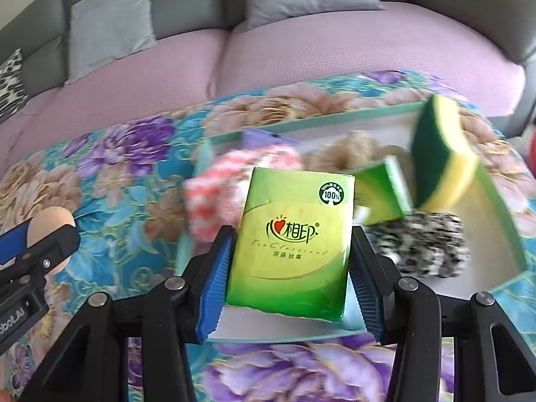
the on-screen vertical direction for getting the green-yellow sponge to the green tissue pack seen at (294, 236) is down
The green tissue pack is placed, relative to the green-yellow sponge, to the left in this shot.
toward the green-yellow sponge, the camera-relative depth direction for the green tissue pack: farther
